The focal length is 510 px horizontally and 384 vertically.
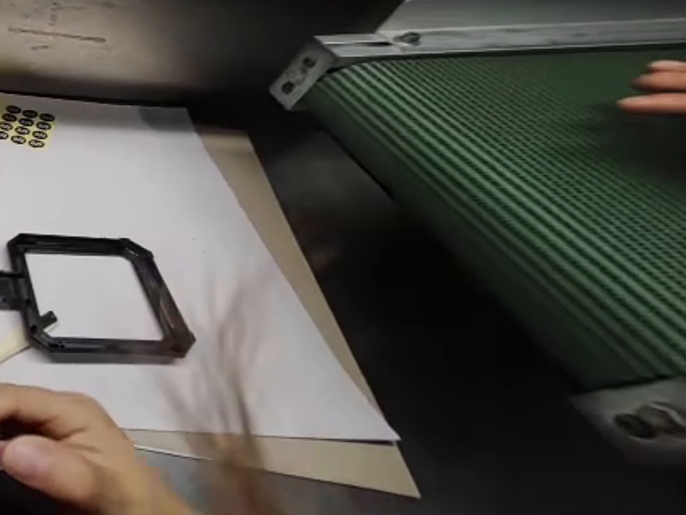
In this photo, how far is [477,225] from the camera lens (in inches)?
18.53

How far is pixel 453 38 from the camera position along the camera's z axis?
57.7cm

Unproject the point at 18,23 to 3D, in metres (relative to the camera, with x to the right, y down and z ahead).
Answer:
(-0.252, -0.321, 0.486)

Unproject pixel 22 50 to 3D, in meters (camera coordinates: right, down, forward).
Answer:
(-0.265, -0.294, 0.521)

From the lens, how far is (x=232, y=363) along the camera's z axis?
0.508 m

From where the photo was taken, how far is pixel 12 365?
38.8 centimetres

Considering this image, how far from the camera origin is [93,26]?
1.780ft

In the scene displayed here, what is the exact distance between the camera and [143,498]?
21.1 cm

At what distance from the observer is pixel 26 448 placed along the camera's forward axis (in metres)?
0.168

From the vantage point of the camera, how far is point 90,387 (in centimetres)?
41.3

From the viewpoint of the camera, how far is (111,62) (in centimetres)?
60.3
